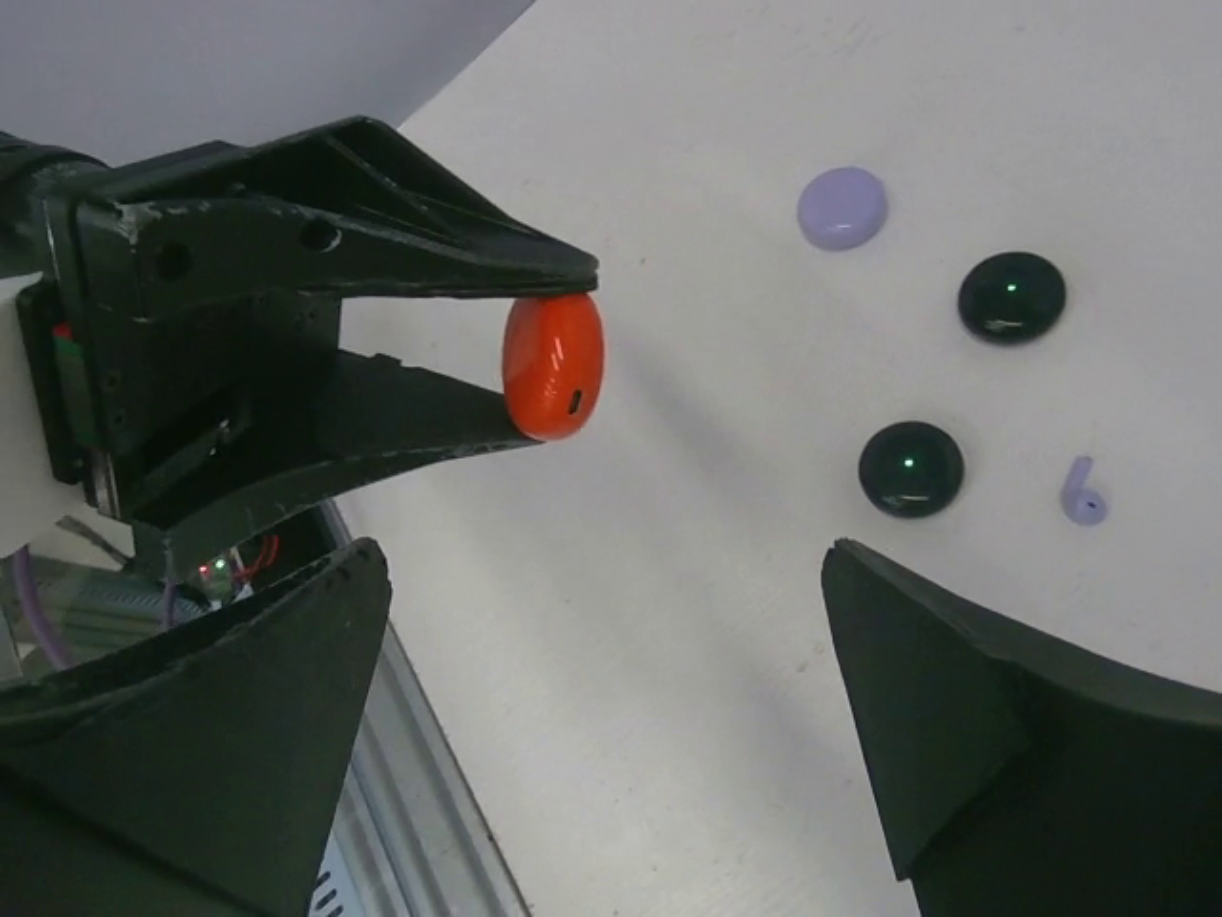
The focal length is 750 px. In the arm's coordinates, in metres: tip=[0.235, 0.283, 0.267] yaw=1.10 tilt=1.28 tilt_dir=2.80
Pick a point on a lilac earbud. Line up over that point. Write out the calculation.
Lilac earbud: pixel (1083, 507)
Where the gripper would land: (813, 671)
Error right in the image ≈ 0.127 m
Error up in the image ≈ 0.066 m
Image right, in the arm's axes = (cos(yaw), sin(yaw)) = (cos(1.10), sin(1.10)) = (0.454, 0.891)
Image up, in the arm's axes = (-sin(yaw), cos(yaw)) = (-0.891, 0.454)
Move = error right × image right + error up × image up = 0.127 × (0.454, 0.891) + 0.066 × (-0.891, 0.454) = (-0.001, 0.143) m
New position = tip + move = (0.235, 0.283) + (-0.001, 0.143) = (0.234, 0.426) m
Length of the move = √((-0.001)² + 0.143²) = 0.143 m
Already lined up (within 0.02 m)? 0.143 ≥ 0.02, so no
